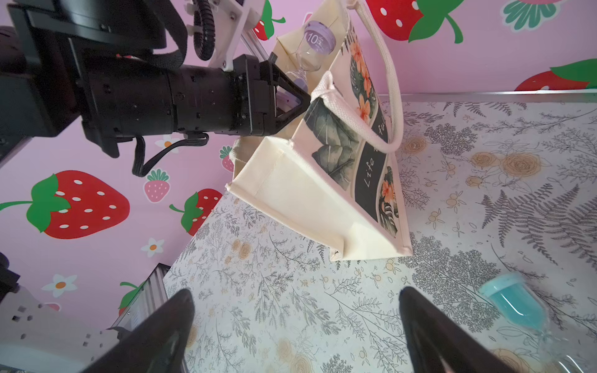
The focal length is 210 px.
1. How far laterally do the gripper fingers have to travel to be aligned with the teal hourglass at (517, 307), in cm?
22.7 right
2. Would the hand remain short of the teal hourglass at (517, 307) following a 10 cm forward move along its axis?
no
